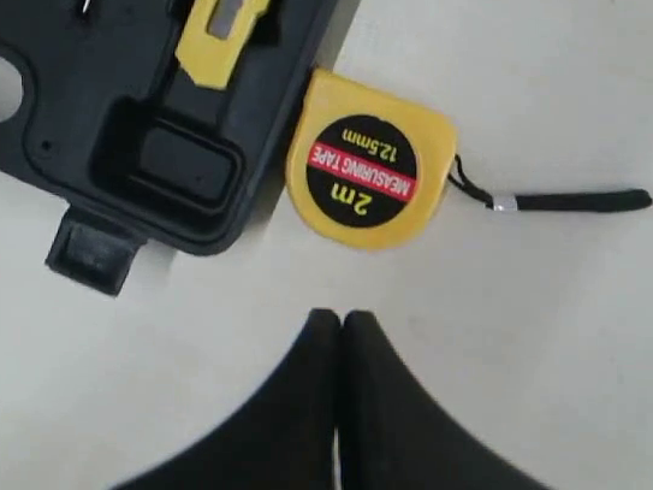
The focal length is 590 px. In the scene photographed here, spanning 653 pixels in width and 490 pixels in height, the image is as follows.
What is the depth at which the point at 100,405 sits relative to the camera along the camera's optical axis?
0.258 meters

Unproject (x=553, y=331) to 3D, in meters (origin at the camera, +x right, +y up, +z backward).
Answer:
(0.090, -0.034, -0.239)

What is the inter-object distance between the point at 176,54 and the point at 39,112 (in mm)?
53

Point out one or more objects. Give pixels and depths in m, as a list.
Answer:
- tape measure (367, 161): 0.211 m

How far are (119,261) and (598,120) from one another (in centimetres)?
18.4

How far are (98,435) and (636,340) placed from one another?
8.82 inches

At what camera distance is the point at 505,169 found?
22.8cm

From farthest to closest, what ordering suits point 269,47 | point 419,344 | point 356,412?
1. point 419,344
2. point 269,47
3. point 356,412

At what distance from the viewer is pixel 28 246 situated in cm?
24.6

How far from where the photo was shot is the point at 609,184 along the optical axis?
0.744 feet

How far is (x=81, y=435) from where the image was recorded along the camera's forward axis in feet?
0.856

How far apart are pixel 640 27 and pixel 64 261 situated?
22.6 centimetres

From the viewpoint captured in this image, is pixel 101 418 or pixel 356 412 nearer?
pixel 356 412

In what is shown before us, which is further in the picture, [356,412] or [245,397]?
[245,397]

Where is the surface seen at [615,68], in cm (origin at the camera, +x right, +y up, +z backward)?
(10.7, 6.6, -21.9)

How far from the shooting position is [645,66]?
0.715 ft

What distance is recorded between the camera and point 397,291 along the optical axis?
0.786 ft

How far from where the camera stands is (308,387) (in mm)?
86
